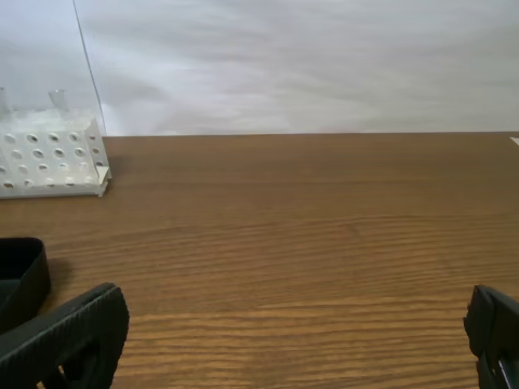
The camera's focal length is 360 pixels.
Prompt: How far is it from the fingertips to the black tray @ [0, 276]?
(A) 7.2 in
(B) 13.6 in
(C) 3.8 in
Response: B

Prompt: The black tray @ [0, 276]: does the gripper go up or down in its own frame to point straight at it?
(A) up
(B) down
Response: B

